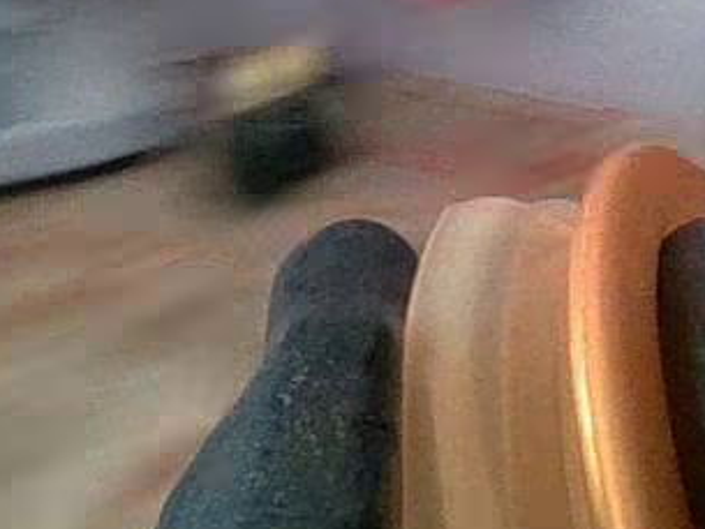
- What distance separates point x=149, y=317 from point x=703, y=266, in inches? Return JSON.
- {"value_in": 12.5}
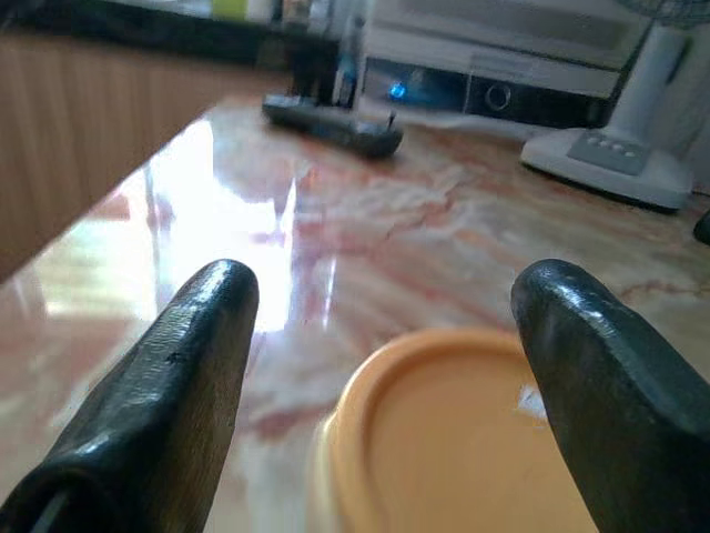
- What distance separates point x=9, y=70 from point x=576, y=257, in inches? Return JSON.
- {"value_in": 44.3}
